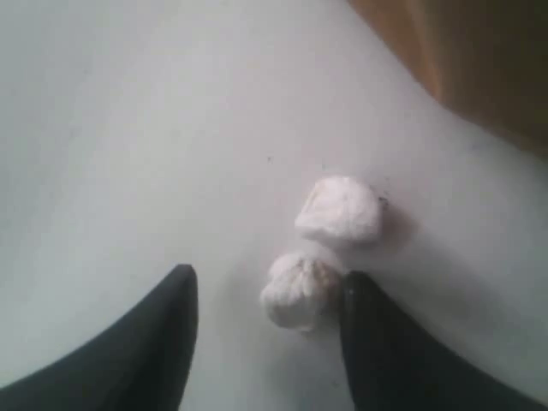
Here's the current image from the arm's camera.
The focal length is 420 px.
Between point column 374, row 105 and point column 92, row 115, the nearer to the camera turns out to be point column 374, row 105.
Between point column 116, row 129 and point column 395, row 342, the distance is eleven centimetres.
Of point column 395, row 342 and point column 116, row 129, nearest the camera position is point column 395, row 342.
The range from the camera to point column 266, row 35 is thirteen centimetres.
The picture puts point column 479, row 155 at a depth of twelve centimetres.
